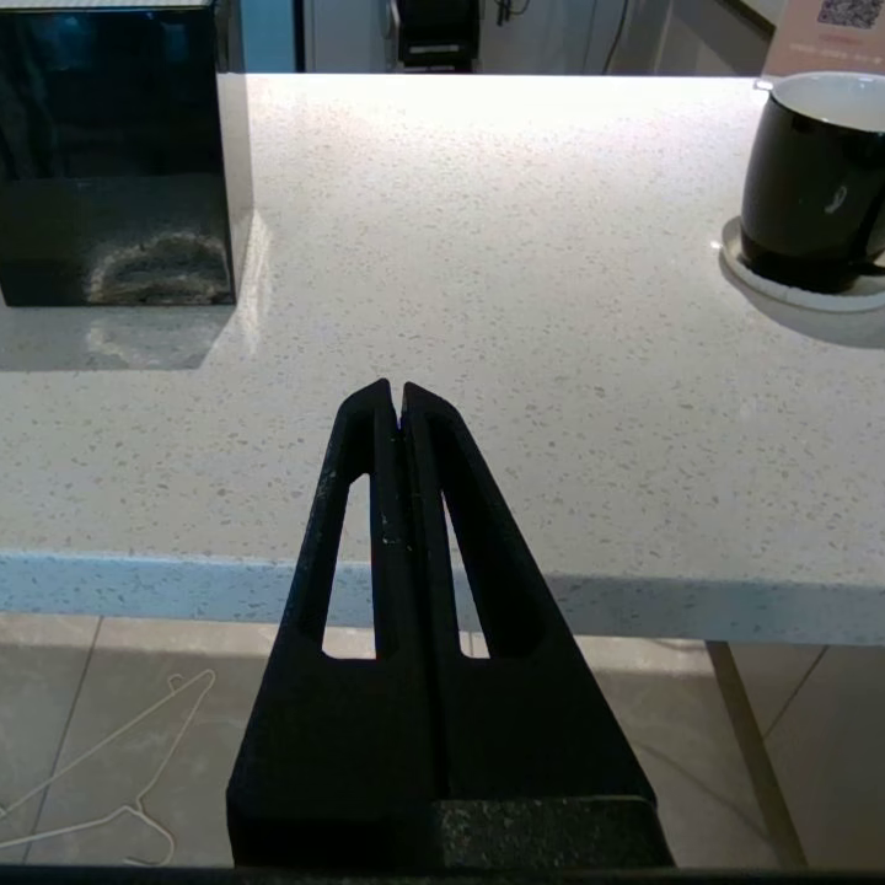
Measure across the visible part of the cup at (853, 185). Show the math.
Physical size ≈ 12.1 cm
Opposite edges: (841, 290), (867, 76)
Size in the image = √((867 - 841)² + (290 - 76)²) = 216 px
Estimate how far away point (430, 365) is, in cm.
41.4
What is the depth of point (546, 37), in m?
1.792
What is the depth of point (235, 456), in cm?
36.7
